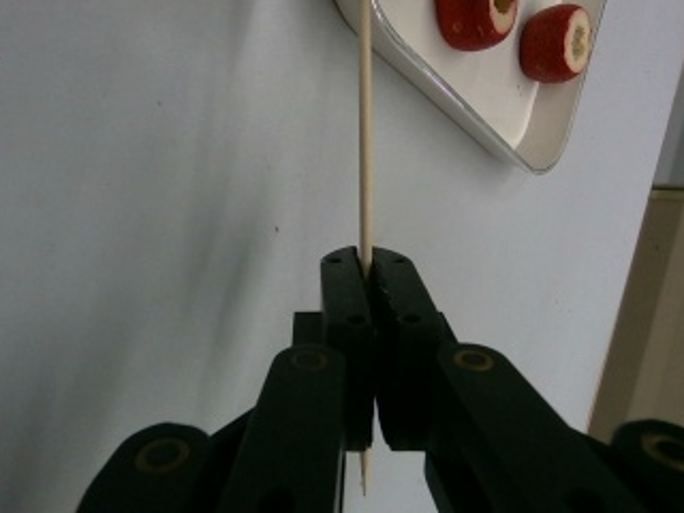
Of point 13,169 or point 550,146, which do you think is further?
point 550,146

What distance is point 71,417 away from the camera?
97 mm

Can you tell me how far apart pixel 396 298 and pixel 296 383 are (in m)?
0.026

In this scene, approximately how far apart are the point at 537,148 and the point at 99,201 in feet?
0.603

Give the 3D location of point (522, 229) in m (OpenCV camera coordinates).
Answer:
(0.091, -0.014, 0.239)

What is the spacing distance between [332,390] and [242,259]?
2.64 inches

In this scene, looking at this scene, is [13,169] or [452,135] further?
[452,135]

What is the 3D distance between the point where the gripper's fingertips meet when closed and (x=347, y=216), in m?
0.040

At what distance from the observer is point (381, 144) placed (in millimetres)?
154

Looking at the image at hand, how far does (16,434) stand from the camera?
9.0 centimetres

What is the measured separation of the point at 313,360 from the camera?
69mm

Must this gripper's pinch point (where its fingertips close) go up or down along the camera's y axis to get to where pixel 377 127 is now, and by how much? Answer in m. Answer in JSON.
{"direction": "up", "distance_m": 0.048}

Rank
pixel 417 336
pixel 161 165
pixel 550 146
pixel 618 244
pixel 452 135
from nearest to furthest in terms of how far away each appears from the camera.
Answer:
pixel 417 336 → pixel 161 165 → pixel 452 135 → pixel 550 146 → pixel 618 244

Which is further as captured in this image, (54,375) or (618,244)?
(618,244)

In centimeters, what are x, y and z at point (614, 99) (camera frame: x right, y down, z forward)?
(17.4, -10.0, 30.2)

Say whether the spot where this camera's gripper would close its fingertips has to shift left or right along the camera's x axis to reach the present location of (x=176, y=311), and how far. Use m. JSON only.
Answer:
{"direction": "left", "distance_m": 0.044}

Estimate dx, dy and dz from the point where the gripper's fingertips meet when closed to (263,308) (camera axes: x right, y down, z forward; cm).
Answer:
(-2.6, 0.8, 1.8)

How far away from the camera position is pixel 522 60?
20.1 cm

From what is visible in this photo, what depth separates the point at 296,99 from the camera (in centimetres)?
12.7

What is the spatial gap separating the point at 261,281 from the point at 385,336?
5.7cm

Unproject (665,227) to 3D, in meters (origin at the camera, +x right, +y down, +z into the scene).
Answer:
(0.617, -0.055, 0.907)

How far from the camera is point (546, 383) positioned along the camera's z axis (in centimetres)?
30.0

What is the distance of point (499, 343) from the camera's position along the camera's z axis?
0.242 meters

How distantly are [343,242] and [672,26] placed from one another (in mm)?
372

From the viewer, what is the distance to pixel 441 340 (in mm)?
76

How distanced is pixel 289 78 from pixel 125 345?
0.080 metres

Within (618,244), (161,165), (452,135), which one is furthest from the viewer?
(618,244)
